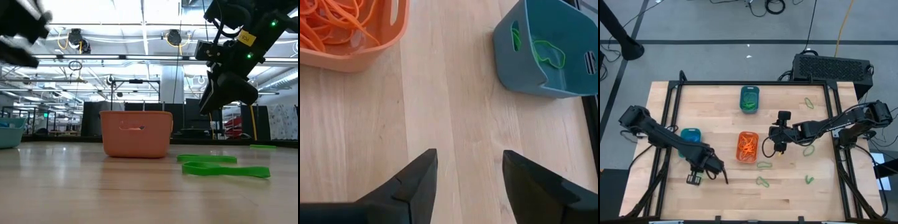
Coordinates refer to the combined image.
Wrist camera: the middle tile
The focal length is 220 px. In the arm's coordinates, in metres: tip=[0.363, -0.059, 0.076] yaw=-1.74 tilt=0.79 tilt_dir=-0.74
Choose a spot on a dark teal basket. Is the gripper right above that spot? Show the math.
Dark teal basket: pixel (556, 46)
Going straight down, the gripper lands at: (413, 168)
Offset right in the image ≈ 0.207 m
Offset up in the image ≈ 0.184 m
Image right, in the arm's axes = (cos(yaw), sin(yaw)) = (cos(-1.74), sin(-1.74)) = (-0.168, -0.986)
Image up, in the arm's axes = (-sin(yaw), cos(yaw)) = (0.986, -0.168)
Move = offset right * image right + offset up * image up = 0.207 * (-0.168, -0.986) + 0.184 * (0.986, -0.168) = (0.147, -0.235) m
Goal = tip + move = (0.363, -0.059) + (0.147, -0.235) = (0.510, -0.294) m
Distance to move = sqrt(0.147^2 + (-0.235)^2) = 0.277 m
Lined up (within 0.02 m)? 0.277 >= 0.02, so no
